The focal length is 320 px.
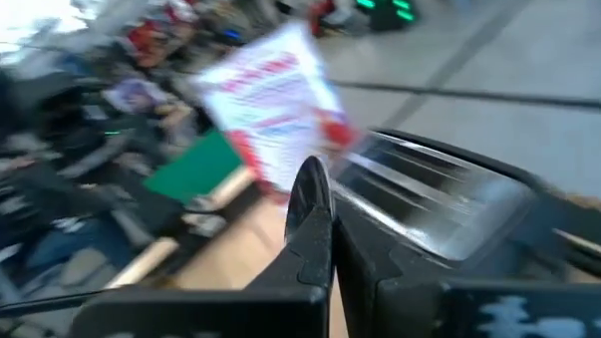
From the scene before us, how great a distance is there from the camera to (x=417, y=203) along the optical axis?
0.291 meters

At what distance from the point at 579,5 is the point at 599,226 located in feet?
8.233

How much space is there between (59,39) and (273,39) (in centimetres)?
404.1

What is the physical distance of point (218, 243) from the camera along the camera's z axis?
729 millimetres

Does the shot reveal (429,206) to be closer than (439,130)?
Yes

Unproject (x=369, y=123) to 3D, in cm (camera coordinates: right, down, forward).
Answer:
(49.8, -33.3, 235.5)

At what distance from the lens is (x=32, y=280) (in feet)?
6.693

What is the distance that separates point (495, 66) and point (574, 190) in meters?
1.096

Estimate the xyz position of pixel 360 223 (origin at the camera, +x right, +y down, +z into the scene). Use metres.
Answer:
(0.016, 0.014, 0.086)

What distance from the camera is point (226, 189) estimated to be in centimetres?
87.0

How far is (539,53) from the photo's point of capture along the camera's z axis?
1933 mm

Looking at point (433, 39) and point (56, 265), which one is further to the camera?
point (433, 39)

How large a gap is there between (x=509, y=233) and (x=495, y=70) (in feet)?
7.188

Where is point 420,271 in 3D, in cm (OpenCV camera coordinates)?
(2.3, 1.9, 6.2)

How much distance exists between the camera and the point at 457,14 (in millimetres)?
2847

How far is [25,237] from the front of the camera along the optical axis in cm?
206.5

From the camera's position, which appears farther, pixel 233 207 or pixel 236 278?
pixel 233 207

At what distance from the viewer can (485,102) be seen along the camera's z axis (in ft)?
6.158

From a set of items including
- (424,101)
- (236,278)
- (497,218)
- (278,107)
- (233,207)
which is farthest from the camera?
(424,101)

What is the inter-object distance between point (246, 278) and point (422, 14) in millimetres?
3461

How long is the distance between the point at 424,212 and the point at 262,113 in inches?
13.41

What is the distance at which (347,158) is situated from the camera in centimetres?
39.8

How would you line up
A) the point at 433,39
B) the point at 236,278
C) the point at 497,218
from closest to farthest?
the point at 497,218
the point at 236,278
the point at 433,39
